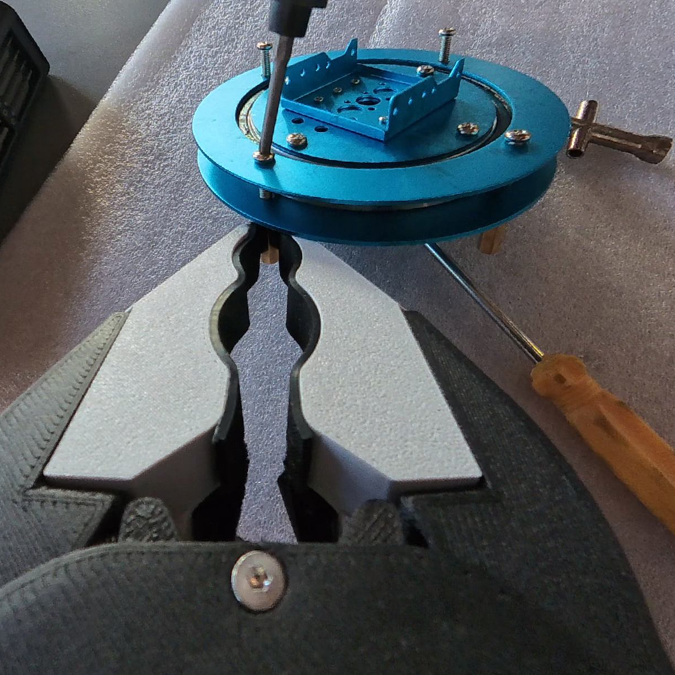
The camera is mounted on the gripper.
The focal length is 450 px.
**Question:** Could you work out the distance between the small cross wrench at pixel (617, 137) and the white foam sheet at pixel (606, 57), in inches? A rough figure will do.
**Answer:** ~2 inches

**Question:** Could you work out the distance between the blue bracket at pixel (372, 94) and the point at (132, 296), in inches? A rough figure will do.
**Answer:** ~4 inches

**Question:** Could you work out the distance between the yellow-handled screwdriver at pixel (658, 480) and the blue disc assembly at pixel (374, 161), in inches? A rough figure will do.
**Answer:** ~5 inches

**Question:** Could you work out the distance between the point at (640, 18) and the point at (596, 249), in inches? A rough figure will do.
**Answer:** ~5 inches

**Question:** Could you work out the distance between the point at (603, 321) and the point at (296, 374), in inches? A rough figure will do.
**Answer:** ~5 inches

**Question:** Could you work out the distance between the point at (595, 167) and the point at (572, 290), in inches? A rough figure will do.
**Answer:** ~2 inches

